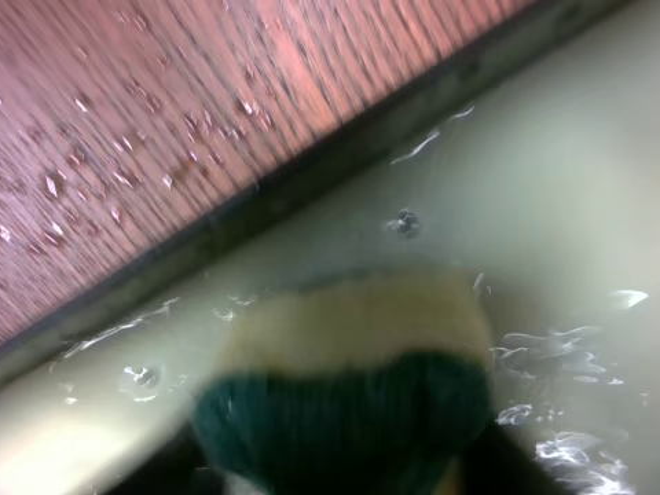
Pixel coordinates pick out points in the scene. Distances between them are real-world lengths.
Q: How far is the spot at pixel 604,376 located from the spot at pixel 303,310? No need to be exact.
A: roughly 64 millimetres
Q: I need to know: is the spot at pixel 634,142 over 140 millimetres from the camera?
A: no
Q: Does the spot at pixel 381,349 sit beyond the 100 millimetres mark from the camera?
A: no
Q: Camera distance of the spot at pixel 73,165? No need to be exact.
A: roughly 93 millimetres
